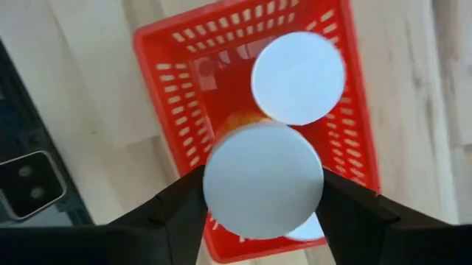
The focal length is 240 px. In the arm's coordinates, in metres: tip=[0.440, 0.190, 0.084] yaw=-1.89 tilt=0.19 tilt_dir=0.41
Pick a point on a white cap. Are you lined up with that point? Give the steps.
White cap: at (263, 180)
Going straight down, the gripper lands at: (262, 173)
Offset right in the image: about 0.001 m
Offset up in the image: about 0.007 m (as if seen from straight overhead; perspective puts the point's pixel below the landing spot)
Image right, in the arm's axes = (cos(yaw), sin(yaw)) = (cos(-1.89), sin(-1.89)) = (-0.314, -0.949)
Image up, in the arm's axes = (-sin(yaw), cos(yaw)) = (0.949, -0.314)
Move = offset right * image right + offset up * image up = 0.001 * (-0.314, -0.949) + 0.007 * (0.949, -0.314) = (0.006, -0.003) m
New position = tip + move = (0.440, 0.190) + (0.006, -0.003) = (0.446, 0.187) m
Length of the move = sqrt(0.006^2 + (-0.003)^2) = 0.007 m
Lined up (within 0.02 m)? 0.007 < 0.02, so yes
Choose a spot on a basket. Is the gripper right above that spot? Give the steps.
Basket: at (163, 96)
Going straight down, the gripper lands at: (262, 173)
Offset right in the image: about -0.057 m
Offset up in the image: about 0.033 m
Image right, in the arm's axes = (cos(yaw), sin(yaw)) = (cos(-1.89), sin(-1.89)) = (-0.314, -0.949)
Image up, in the arm's axes = (-sin(yaw), cos(yaw)) = (0.949, -0.314)
Move = offset right * image right + offset up * image up = -0.057 * (-0.314, -0.949) + 0.033 * (0.949, -0.314) = (0.049, 0.044) m
New position = tip + move = (0.440, 0.190) + (0.049, 0.044) = (0.489, 0.234) m
Length of the move = sqrt(0.049^2 + 0.044^2) = 0.066 m
Lined up (within 0.02 m)? 0.066 >= 0.02, so no
